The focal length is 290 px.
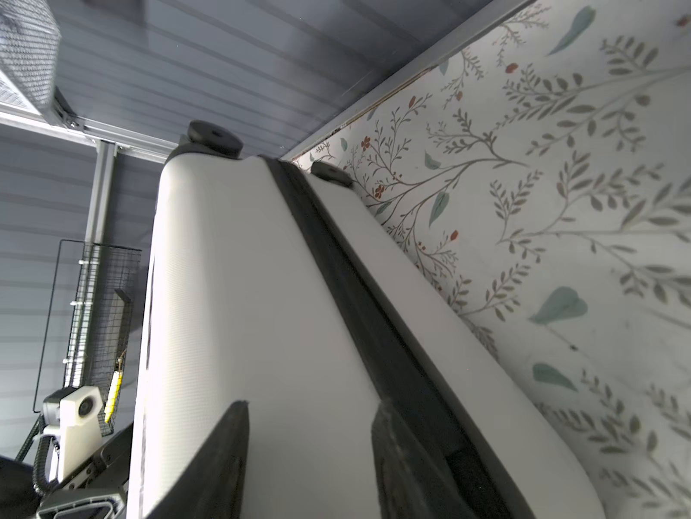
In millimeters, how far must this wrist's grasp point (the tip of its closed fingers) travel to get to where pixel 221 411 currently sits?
34

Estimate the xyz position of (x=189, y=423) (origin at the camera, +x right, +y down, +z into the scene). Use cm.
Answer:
(-5.6, 5.5, 9.9)

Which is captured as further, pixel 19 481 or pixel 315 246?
pixel 19 481

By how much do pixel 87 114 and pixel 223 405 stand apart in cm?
76.7

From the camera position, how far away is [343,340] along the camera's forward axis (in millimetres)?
145

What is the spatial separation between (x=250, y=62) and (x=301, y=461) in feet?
1.430

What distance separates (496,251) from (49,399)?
1.545 feet

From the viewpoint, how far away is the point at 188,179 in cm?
18.5

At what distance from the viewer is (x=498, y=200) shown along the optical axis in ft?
0.762

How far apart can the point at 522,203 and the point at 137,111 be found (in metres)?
0.669

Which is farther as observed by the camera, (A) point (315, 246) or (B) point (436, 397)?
(A) point (315, 246)

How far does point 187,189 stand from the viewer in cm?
17.9

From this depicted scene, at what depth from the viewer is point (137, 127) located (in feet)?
2.014

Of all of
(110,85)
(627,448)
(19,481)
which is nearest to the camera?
(627,448)

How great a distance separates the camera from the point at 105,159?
24.46 inches

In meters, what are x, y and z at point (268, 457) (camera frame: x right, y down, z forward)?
(-0.026, 0.062, 0.097)

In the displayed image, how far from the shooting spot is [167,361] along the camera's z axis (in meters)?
0.115

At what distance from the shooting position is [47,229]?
0.578m

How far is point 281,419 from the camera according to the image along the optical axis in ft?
0.352

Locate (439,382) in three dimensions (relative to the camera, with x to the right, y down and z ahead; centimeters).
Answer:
(4.4, 5.6, 14.9)

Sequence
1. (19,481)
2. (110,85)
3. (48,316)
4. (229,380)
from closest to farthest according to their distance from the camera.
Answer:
(229,380) → (19,481) → (110,85) → (48,316)

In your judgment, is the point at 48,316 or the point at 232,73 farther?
the point at 48,316

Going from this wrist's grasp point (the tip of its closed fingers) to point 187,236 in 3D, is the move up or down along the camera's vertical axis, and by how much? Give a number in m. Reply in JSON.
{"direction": "up", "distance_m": 0.060}

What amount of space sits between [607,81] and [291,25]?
0.288m

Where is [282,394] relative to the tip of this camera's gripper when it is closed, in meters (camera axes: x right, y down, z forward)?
(-0.014, 0.001, 0.020)

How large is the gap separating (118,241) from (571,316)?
84.0 cm

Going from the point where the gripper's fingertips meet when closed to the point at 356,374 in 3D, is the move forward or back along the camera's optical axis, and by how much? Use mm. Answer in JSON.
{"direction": "forward", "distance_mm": 40}
